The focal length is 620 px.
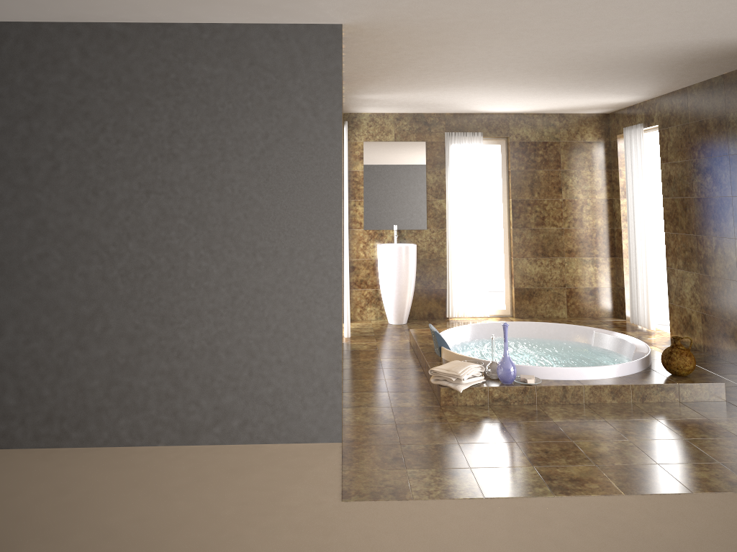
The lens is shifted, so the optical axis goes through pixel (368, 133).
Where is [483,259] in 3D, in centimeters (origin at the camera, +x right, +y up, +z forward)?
(138, -153, 750)

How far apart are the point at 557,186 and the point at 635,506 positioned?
200 inches

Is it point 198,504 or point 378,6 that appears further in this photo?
point 378,6

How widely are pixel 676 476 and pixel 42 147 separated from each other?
12.9 ft

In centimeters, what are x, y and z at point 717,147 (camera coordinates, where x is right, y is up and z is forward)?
(311, -13, 554)

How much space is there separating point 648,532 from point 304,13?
9.97 ft

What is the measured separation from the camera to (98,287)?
3.65m

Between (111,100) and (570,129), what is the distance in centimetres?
572

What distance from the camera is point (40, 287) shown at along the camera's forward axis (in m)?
3.64

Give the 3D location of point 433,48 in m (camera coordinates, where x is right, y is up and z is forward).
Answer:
(0.47, 0.62, 4.52)

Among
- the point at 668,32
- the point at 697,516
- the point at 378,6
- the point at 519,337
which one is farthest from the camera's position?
the point at 519,337

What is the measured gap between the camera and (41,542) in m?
2.56

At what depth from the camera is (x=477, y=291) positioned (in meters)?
7.48

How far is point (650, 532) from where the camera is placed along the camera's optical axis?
262 centimetres

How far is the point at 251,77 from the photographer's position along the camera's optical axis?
3.83 m

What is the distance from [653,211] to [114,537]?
655 centimetres

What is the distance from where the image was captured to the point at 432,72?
17.5 ft

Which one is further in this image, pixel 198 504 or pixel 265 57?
pixel 265 57

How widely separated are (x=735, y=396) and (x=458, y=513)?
277cm

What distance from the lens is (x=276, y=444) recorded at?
11.8ft

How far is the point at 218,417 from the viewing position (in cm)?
360

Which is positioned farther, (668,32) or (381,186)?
(381,186)

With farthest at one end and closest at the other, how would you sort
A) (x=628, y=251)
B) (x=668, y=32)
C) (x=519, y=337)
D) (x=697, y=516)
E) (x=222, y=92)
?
(x=628, y=251) > (x=519, y=337) > (x=668, y=32) > (x=222, y=92) > (x=697, y=516)
